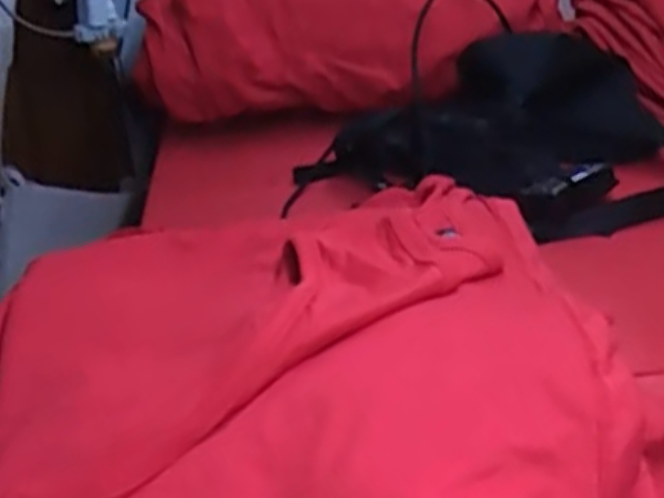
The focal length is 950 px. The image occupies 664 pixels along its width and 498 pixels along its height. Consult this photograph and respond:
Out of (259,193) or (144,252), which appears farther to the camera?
(259,193)

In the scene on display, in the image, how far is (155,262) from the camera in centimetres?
66.9

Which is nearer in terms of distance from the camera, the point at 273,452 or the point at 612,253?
the point at 273,452

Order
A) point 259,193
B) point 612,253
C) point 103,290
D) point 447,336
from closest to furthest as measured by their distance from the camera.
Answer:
point 447,336 < point 103,290 < point 612,253 < point 259,193

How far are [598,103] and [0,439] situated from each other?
0.69 metres

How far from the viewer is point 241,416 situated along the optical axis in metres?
0.48

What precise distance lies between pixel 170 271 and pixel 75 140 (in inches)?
28.39

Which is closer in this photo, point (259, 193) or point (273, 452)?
point (273, 452)

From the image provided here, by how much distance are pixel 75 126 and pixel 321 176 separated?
1.470 ft

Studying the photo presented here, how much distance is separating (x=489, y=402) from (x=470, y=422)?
0.01m

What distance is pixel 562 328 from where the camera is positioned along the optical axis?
50.7 cm

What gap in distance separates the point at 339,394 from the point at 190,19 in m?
0.73

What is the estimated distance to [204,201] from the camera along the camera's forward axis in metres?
1.01

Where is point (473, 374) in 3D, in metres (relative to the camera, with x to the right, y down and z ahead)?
(0.069, 0.061, 0.463)

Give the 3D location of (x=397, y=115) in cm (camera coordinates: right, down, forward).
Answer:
(6.5, -13.2, 94.1)

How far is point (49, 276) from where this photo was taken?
2.204 feet

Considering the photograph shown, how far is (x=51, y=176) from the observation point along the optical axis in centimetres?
135.5

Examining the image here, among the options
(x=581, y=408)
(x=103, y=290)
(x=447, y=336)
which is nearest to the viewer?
(x=581, y=408)

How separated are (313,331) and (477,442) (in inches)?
4.47

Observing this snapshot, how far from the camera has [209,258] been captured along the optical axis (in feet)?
2.16

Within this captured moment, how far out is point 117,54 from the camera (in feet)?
4.10

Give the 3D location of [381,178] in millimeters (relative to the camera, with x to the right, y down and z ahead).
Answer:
(50, -71, 961)

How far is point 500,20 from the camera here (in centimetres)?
109.2
